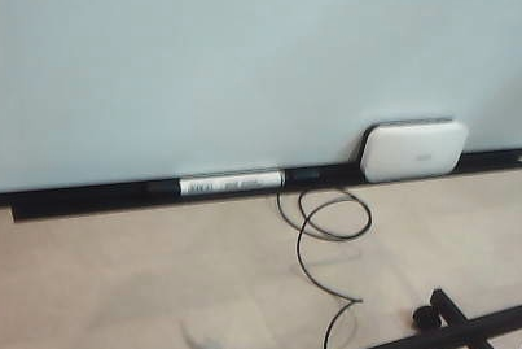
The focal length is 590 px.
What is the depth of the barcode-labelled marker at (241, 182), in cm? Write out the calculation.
True size ≈ 10.6 cm
Endpoints: (179, 188), (283, 179)
Apparent size = √((283 - 179)² + (188 - 179)²) = 104 px
Distance from the camera = focal length · true size / apparent size = 590 · 10.6 / 104 = 60.1 cm
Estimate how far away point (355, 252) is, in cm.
161.0
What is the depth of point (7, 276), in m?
1.317
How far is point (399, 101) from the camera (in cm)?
62.4
